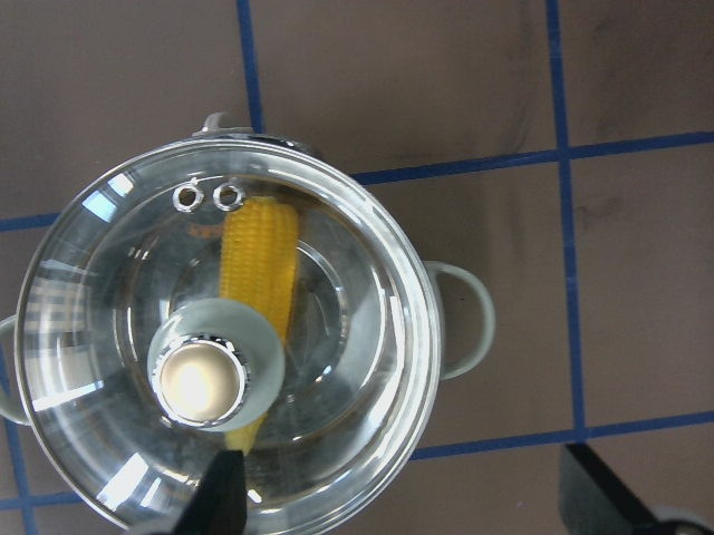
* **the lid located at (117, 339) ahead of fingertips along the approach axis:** 17.0 cm.
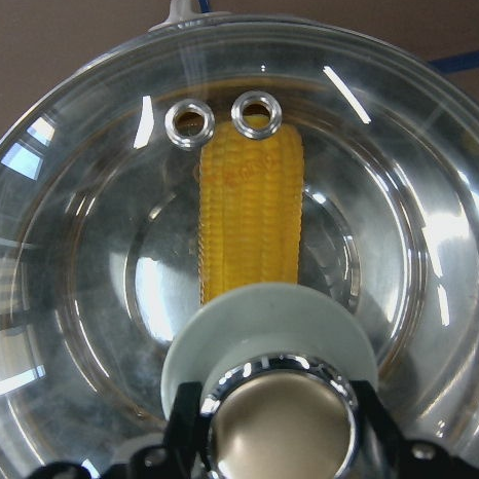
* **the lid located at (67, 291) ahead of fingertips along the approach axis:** 7.5 cm.
